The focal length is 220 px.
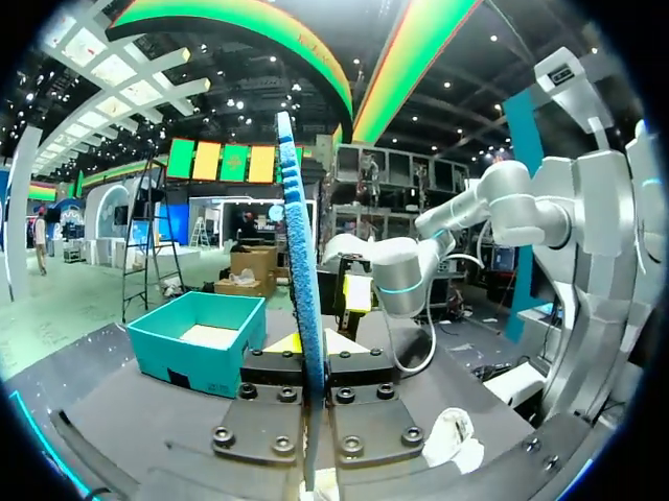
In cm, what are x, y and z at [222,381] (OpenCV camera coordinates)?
(-22.7, 28.5, 37.8)

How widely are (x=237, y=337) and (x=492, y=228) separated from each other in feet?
2.009

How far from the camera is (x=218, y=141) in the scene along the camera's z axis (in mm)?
5663

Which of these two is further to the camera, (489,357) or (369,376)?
(489,357)

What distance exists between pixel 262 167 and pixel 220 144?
1646 mm

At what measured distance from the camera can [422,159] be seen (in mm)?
2376

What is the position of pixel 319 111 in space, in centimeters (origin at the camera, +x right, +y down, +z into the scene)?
(-21.2, -382.8, 524.8)

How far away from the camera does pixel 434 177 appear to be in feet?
7.810

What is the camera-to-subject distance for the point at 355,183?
2389 mm

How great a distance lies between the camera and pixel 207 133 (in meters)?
5.439

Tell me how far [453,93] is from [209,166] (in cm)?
682.8

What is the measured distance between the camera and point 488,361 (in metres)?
1.457

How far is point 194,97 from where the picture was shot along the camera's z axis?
4.001 metres

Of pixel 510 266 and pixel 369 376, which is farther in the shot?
pixel 510 266

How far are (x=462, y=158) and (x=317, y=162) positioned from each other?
449.5 centimetres

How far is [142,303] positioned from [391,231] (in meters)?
3.636

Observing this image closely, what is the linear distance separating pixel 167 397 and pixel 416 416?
55.2 cm

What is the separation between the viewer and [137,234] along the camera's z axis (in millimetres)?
3962

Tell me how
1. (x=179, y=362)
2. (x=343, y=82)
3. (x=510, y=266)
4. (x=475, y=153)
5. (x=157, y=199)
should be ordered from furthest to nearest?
(x=475, y=153) > (x=343, y=82) > (x=510, y=266) > (x=157, y=199) > (x=179, y=362)

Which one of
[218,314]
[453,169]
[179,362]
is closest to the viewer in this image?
[179,362]

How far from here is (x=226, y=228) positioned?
5641 millimetres

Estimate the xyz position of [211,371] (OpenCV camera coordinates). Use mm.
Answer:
(-245, 258, 373)

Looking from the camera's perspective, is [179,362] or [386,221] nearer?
[179,362]
